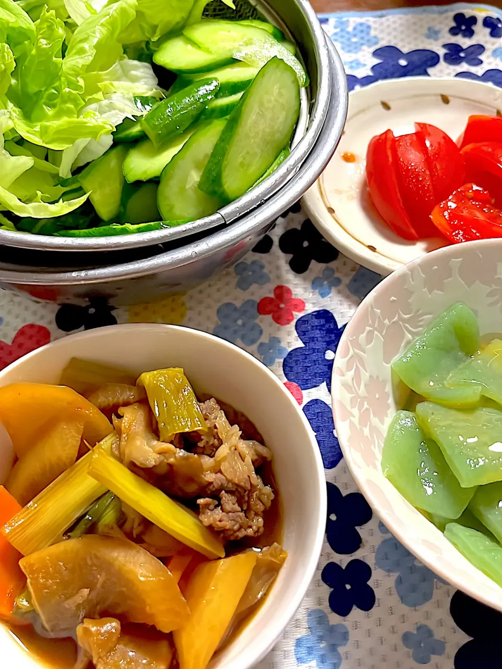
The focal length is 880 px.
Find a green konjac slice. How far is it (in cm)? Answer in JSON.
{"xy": [422, 470], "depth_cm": 34.3}
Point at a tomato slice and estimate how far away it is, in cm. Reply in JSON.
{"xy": [387, 184], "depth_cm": 41.5}
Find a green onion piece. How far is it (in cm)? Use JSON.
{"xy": [155, 506], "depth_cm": 31.4}
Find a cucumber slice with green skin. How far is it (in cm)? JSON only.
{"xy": [254, 133], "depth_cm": 35.9}
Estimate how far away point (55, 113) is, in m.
0.363
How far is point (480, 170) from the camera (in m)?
0.425
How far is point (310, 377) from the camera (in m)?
0.388
